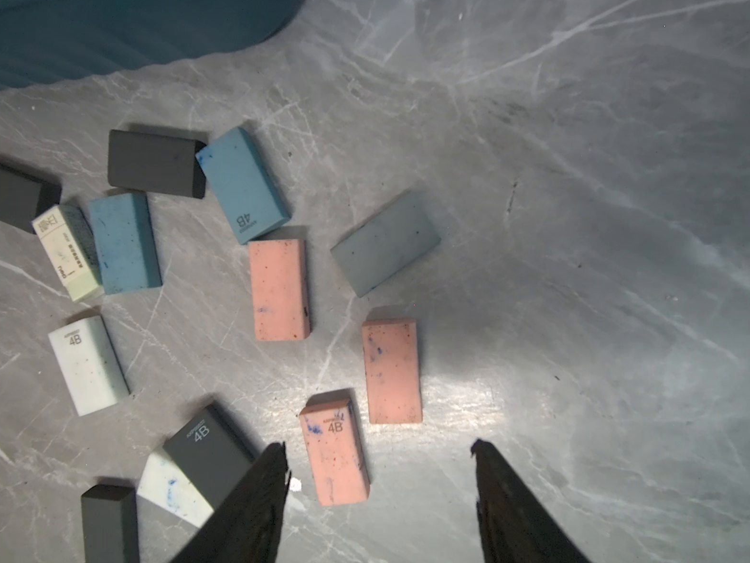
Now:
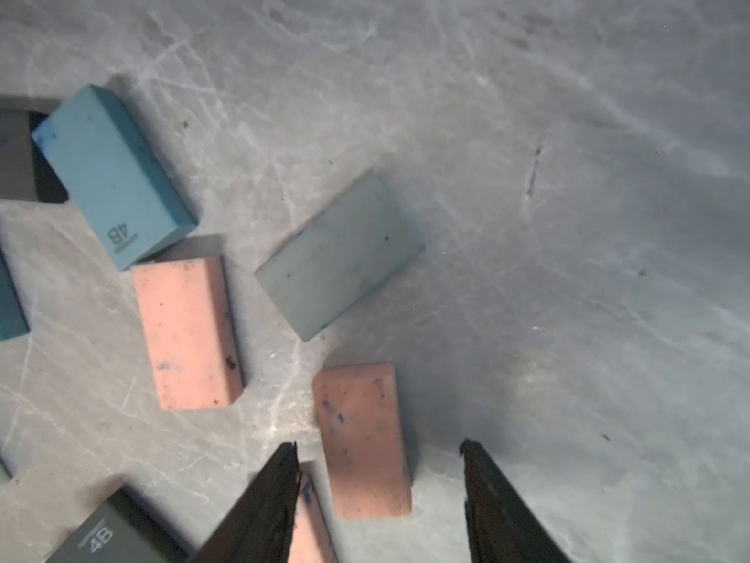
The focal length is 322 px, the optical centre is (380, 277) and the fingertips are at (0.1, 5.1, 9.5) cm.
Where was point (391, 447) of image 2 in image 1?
[411, 373]
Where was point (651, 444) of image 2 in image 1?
[587, 384]
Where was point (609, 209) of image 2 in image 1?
[559, 223]
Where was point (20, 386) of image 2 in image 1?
[148, 324]
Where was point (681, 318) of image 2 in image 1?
[605, 297]
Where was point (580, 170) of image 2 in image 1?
[541, 198]
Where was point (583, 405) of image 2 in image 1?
[541, 354]
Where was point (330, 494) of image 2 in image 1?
[365, 408]
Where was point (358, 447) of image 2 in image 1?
[389, 371]
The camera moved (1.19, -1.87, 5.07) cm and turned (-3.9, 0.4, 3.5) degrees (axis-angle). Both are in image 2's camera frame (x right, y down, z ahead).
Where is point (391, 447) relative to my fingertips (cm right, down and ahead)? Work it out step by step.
In image 1: (411, 373)
Lens distortion: small
Corrected for the turn = (411, 373) rotated by (3.9, -0.4, -3.5) degrees = (413, 348)
Parallax in y = 348 − 447 = -99 px
Pixels from centre = 348 − 277 = 71 px
Depth = (focal length × move down − pixels from centre × move ahead) / parallax = (322 × (-1.87) − 71 × 5.07) / (-99) = (-602.14 − 359.97) / (-99) = -962.11 / (-99) = 9.7 cm
Right of the camera ≈ 0.3 cm
Down from the camera ≈ 4.8 cm
Offset = (right, down, depth) − fingertips = (0.3, 4.8, 9.7) − (0.1, 5.1, 9.5) = (0.2, -0.3, 0.2) cm
Would closing now pinch that exact spot? yes
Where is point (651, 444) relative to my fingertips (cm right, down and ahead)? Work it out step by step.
In image 1: (587, 384)
Lens distortion: small
Corrected for the turn = (587, 384) rotated by (3.9, -0.4, -3.5) degrees = (585, 347)
Parallax in y = 347 − 444 = -97 px
Pixels from centre = 347 − 277 = 70 px
Depth = (focal length × move down − pixels from centre × move ahead) / parallax = (322 × (-1.87) − 70 × 5.07) / (-97) = (-602.14 − 354.9) / (-97) = -957.04 / (-97) = 9.9 cm
Right of the camera ≈ 8.3 cm
Down from the camera ≈ 4.8 cm
Offset = (right, down, depth) − fingertips = (8.3, 4.8, 9.9) − (0.1, 5.1, 9.5) = (8.2, -0.3, 0.4) cm
Would closing now pinch that exact spot? no
